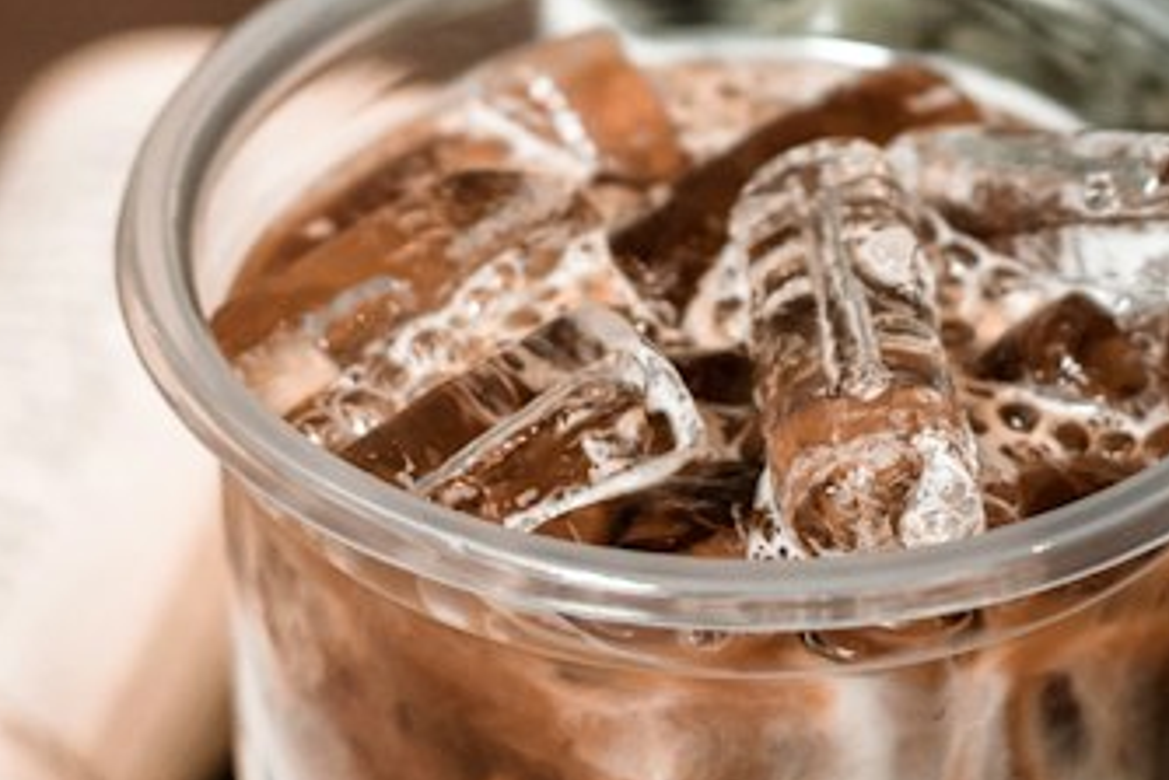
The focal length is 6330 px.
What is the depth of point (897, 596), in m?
0.450
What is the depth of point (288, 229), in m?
0.511
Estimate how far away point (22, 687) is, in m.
0.559
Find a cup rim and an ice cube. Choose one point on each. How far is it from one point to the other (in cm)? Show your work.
Cup rim: pixel (736, 585), depth ≈ 44.8 cm
Ice cube: pixel (852, 355), depth ≈ 47.7 cm
Difference in the image plane ≈ 1.6 cm
Depth difference = 47.7 − 44.8 = 2.9 cm
Total distance = √(difference in the image plane² + depth difference²) = √(1.6² + 2.9²) = 3.3 cm
